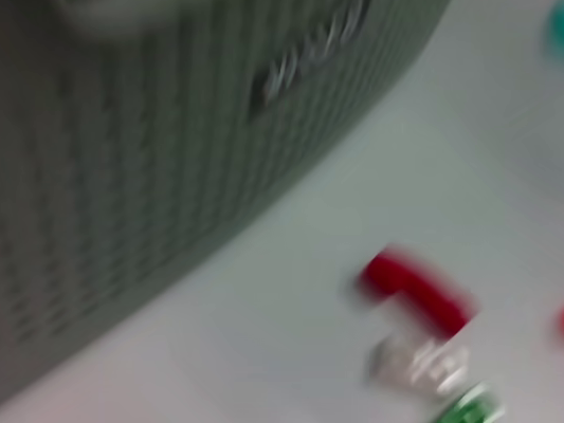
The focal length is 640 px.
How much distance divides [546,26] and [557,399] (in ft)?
0.816

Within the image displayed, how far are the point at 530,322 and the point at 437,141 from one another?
106mm

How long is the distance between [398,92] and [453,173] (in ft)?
0.190

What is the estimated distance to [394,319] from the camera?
285 millimetres

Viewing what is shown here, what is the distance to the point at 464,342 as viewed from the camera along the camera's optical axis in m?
0.287

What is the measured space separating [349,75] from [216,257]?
9.7 centimetres

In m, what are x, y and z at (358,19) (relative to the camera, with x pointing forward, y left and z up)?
(0.219, -0.026, 0.065)

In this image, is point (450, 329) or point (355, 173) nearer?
point (450, 329)

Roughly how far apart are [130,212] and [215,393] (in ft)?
0.322

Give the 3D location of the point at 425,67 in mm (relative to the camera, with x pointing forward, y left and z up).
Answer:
(375, -84, 84)

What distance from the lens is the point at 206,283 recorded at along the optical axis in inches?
10.85

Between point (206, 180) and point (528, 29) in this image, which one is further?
point (528, 29)

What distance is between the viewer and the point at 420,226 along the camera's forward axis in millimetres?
315

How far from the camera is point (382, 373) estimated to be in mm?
262

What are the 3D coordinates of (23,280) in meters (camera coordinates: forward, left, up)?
(0.172, 0.068, -0.018)

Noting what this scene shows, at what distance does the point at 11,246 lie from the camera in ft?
0.513

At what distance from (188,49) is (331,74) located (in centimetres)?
9.3

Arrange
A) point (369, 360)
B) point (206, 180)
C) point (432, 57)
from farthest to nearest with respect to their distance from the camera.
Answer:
1. point (432, 57)
2. point (369, 360)
3. point (206, 180)

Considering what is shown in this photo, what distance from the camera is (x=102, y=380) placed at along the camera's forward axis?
246mm

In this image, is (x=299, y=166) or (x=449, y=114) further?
(x=449, y=114)

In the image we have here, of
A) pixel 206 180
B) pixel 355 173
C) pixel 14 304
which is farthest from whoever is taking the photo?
pixel 355 173

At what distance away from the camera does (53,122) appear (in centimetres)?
13.5

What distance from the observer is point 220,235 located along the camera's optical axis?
0.257 m
